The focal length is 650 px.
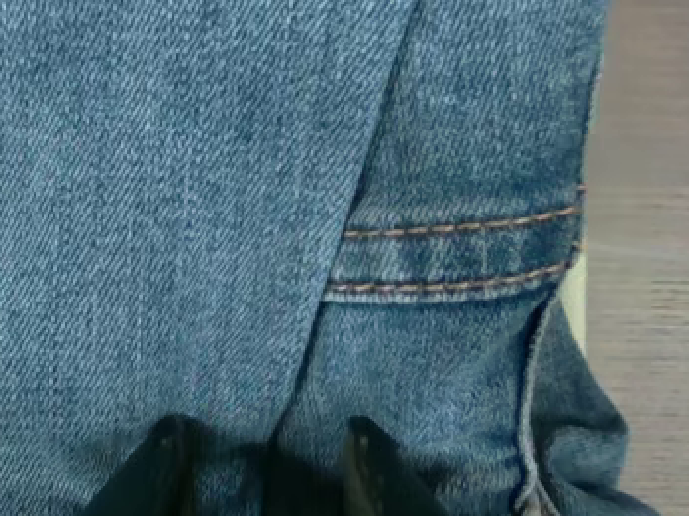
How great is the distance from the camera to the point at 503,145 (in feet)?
0.359

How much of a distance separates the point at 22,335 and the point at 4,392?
10 millimetres

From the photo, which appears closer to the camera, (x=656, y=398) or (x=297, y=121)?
(x=297, y=121)

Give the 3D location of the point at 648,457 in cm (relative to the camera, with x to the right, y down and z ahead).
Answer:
(7.8, 5.2, 17.8)

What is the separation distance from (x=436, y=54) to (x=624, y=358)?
109 millimetres

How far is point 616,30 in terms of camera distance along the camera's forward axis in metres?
0.175

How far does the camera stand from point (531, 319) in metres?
0.116

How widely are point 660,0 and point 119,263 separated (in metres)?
0.158

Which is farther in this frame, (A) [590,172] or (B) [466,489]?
(A) [590,172]

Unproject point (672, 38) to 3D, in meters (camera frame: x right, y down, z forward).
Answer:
(0.087, -0.059, 0.178)

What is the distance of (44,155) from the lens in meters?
0.102

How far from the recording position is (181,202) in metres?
0.105

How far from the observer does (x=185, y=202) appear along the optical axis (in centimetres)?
10.5

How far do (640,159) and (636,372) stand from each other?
0.056 meters

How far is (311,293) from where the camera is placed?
4.27 inches

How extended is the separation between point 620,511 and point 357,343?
55mm

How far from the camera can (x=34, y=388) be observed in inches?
4.14

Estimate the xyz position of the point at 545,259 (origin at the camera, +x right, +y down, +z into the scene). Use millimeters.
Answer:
(34, 0, 114)

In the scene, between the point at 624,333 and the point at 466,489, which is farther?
the point at 624,333

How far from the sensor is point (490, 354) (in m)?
0.114

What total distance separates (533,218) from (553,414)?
37 millimetres
